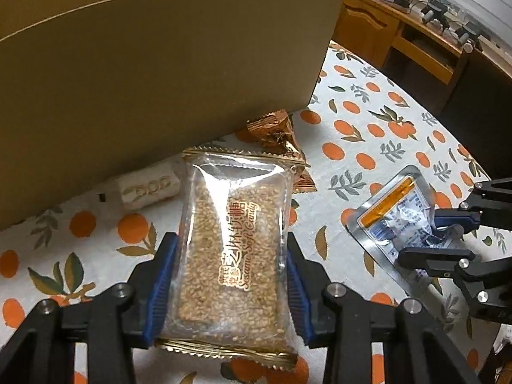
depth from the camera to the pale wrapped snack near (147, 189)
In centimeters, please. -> 16 cm
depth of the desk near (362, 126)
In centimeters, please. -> 24 cm
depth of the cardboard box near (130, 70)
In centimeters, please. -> 12 cm
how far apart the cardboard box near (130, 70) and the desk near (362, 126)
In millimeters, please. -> 218 mm
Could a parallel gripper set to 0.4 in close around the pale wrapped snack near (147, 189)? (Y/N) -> N
